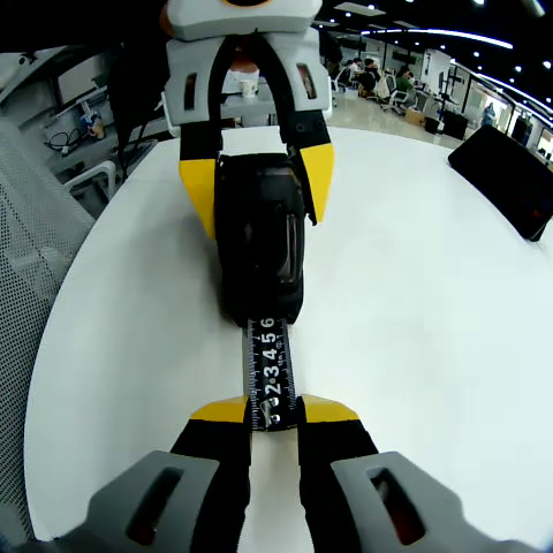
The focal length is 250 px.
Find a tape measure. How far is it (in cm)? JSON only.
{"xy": [272, 392], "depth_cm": 11.9}
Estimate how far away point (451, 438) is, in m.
0.09
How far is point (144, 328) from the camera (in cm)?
15.0
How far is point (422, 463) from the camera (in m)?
0.09
